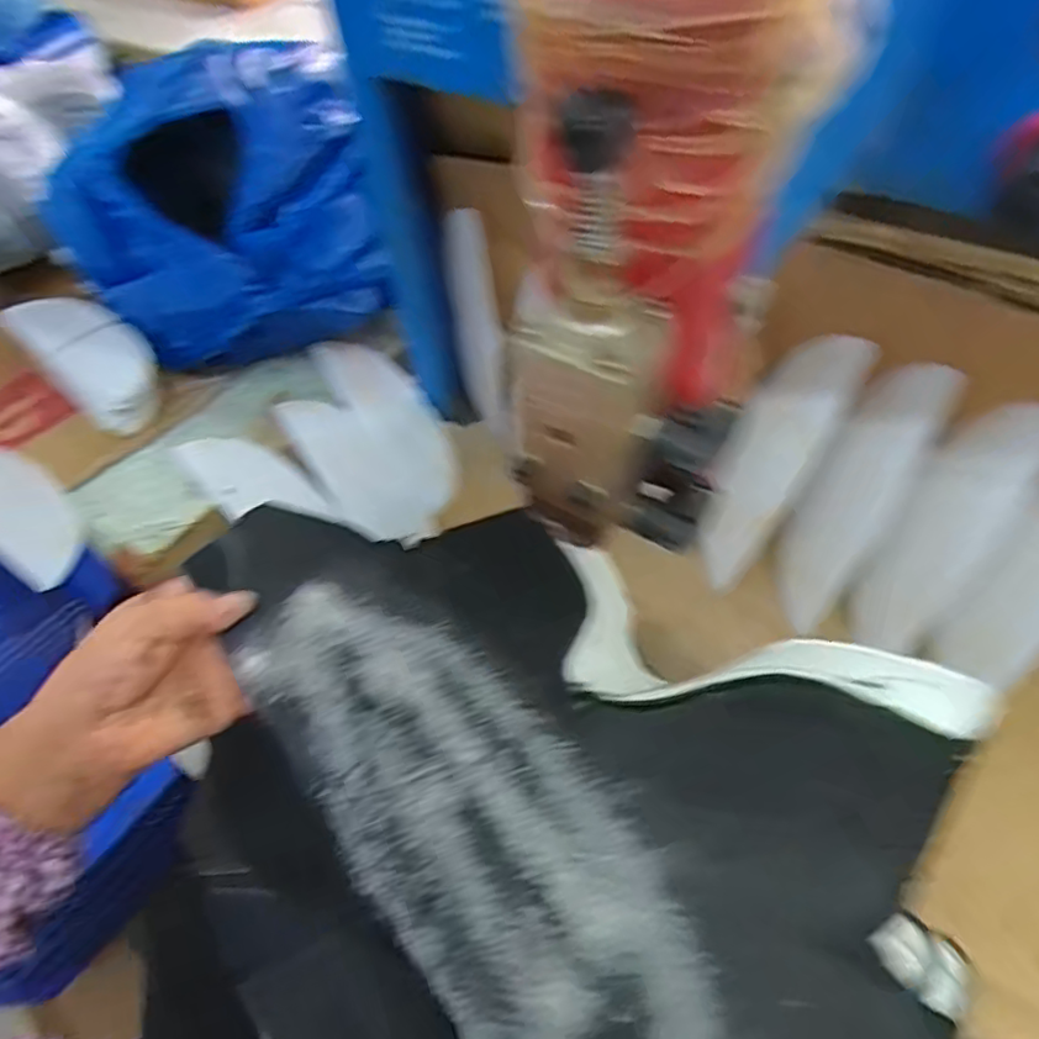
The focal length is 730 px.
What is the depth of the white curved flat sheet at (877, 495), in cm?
50.2
